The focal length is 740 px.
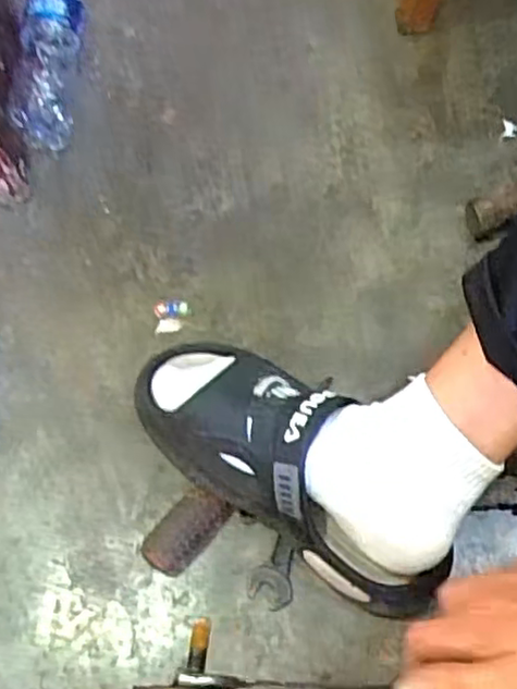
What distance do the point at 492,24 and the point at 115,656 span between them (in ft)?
2.377

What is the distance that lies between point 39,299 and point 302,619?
372mm

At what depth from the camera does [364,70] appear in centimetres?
78.9

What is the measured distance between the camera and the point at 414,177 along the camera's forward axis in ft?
2.395

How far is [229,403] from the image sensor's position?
0.538 meters

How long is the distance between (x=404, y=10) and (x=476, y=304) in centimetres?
47.1

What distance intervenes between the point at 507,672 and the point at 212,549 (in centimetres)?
27.3

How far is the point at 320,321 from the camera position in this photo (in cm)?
66.7

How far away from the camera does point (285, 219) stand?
2.347 feet

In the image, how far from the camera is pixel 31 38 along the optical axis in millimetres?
786

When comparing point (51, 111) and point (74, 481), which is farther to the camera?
point (51, 111)

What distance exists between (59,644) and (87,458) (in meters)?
0.148

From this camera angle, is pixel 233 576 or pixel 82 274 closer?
pixel 233 576

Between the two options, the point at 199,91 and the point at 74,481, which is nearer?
the point at 74,481

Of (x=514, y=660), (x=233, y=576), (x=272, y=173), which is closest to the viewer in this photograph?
(x=514, y=660)

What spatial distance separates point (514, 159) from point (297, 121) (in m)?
0.221

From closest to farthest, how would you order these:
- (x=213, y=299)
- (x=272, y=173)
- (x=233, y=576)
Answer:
(x=233, y=576) < (x=213, y=299) < (x=272, y=173)

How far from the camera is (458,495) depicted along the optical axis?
486 mm

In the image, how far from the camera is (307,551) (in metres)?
0.546

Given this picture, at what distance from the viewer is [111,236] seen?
0.719 meters

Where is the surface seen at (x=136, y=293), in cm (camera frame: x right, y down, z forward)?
(-11.3, -4.7, 69.2)

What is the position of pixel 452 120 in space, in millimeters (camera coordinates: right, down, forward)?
(195, -225, 748)

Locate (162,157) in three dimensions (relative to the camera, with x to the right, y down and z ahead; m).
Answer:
(-0.096, -0.188, 0.759)
